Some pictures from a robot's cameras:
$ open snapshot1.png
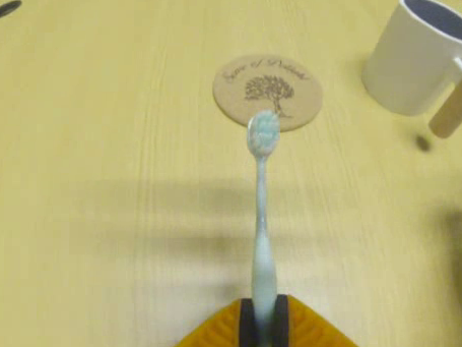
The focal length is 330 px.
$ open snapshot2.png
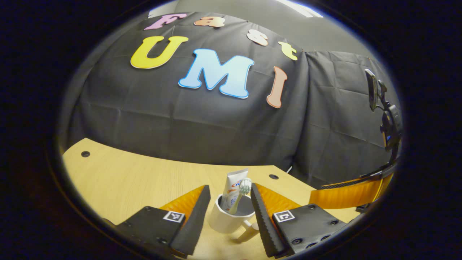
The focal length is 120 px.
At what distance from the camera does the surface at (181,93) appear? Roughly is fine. The surface at (181,93) sits about 55 centimeters away.
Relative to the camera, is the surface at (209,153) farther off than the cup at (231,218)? yep
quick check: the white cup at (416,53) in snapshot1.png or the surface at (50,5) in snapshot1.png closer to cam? The white cup at (416,53) in snapshot1.png is nearer.
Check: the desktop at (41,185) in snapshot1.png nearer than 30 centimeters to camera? yep
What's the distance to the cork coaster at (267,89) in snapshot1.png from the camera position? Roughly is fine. Its depth is about 26 centimeters.
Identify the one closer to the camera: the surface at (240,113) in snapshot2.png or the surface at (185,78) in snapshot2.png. The surface at (185,78) in snapshot2.png is nearer the lens.
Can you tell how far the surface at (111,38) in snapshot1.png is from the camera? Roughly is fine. Roughly 29 centimeters.
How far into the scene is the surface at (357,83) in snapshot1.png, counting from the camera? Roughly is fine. 28 centimeters from the camera.
